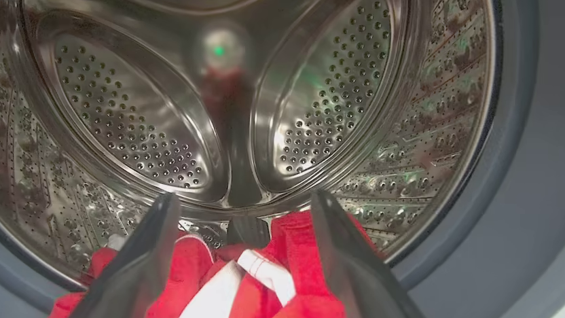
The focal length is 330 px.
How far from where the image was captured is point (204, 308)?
0.201 meters

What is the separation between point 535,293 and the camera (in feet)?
0.469

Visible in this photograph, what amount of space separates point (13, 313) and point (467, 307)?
248 millimetres

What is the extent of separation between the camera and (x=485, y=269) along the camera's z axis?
0.537ft

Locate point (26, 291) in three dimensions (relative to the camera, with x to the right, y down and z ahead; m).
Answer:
(-0.162, 0.084, 0.186)

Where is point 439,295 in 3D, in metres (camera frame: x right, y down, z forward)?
(0.083, 0.072, 0.180)

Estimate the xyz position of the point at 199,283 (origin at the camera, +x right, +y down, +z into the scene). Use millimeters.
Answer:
(-54, 82, 209)

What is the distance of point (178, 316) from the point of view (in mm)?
200

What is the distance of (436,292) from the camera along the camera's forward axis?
0.182m

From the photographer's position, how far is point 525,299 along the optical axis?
0.144 metres

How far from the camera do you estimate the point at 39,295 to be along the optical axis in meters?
0.191

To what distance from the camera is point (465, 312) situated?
163 millimetres

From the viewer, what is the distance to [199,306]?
203mm
